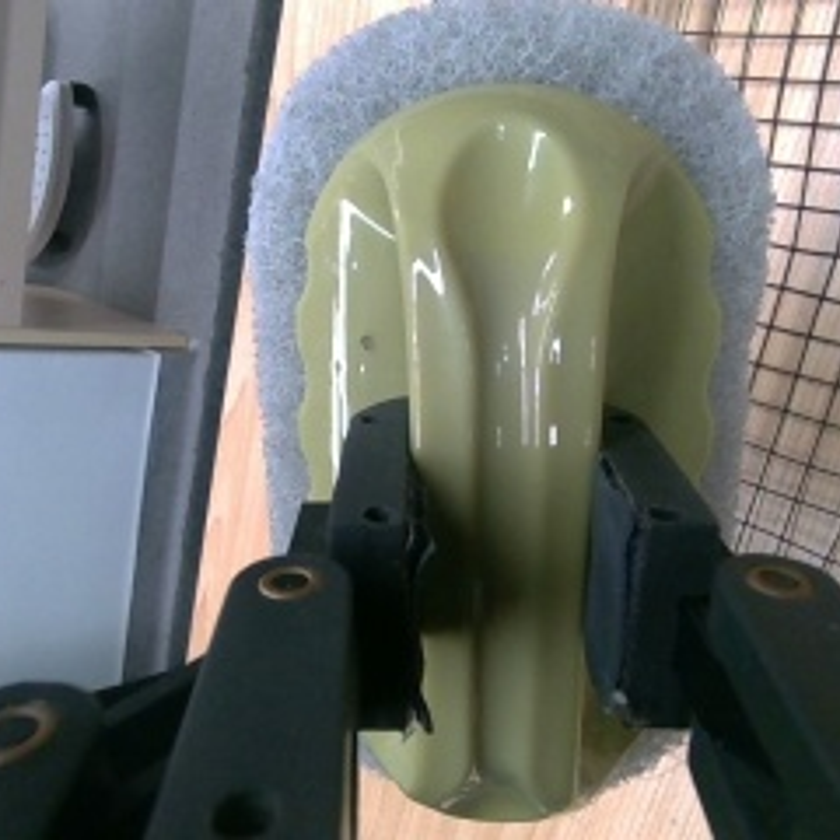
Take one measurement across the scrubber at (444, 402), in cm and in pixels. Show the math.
Actual size ≈ 8.0 cm
Endpoints: (263, 385), (740, 431)
Apparent size = sqrt((740 - 263)^2 + (431 - 385)^2) = 479 px
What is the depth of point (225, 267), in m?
1.44
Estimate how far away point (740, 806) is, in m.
0.07
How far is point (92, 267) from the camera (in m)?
1.76
